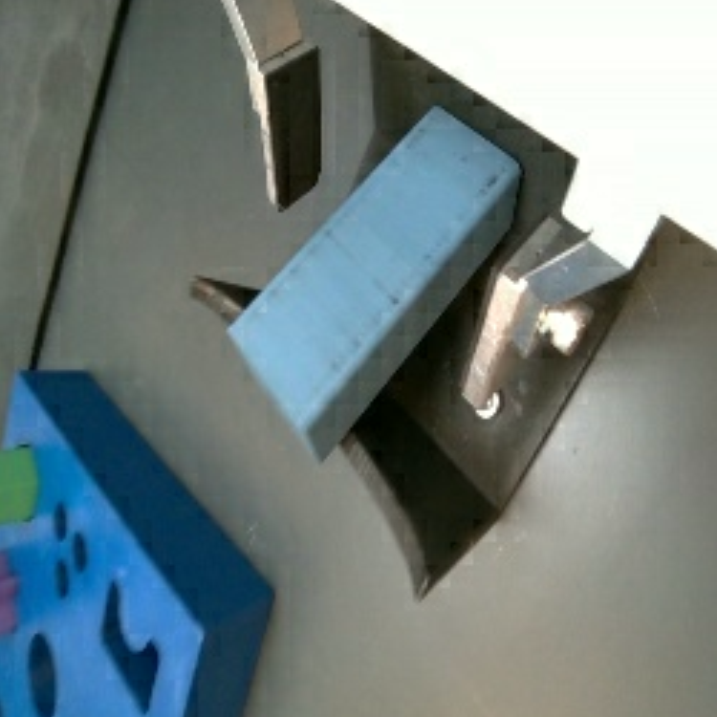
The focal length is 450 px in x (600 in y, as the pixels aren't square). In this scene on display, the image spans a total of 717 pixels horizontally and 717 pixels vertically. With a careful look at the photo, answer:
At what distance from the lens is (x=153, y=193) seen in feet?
1.031

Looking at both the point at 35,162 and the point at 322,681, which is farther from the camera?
the point at 35,162

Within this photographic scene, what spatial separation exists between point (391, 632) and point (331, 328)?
0.125 meters

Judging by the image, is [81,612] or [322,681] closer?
[322,681]

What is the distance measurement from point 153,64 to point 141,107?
0.024 m

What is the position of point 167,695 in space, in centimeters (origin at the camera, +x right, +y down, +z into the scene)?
(-9.4, 12.5, 21.7)

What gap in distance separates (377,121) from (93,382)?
0.910 feet

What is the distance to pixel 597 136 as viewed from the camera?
6.7 centimetres

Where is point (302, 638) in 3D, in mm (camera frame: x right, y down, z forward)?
(-30, 111, 236)

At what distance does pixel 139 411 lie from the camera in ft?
1.044

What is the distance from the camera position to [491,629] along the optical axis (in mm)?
184

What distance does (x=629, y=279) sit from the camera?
5.83 inches

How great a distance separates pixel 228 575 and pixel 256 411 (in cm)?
6.8

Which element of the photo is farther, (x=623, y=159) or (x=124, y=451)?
(x=124, y=451)

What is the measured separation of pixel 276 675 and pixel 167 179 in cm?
24.8

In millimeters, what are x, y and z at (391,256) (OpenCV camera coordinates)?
(11, -25, 148)

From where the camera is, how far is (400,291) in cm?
14.3

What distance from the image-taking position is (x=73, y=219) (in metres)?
0.374

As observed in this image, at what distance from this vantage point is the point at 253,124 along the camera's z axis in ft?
0.861

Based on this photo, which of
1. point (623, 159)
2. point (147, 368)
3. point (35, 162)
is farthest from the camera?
point (35, 162)

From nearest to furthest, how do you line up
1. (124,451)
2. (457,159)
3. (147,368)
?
(457,159) → (124,451) → (147,368)

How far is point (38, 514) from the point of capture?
0.962 feet

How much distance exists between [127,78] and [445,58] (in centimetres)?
33.8
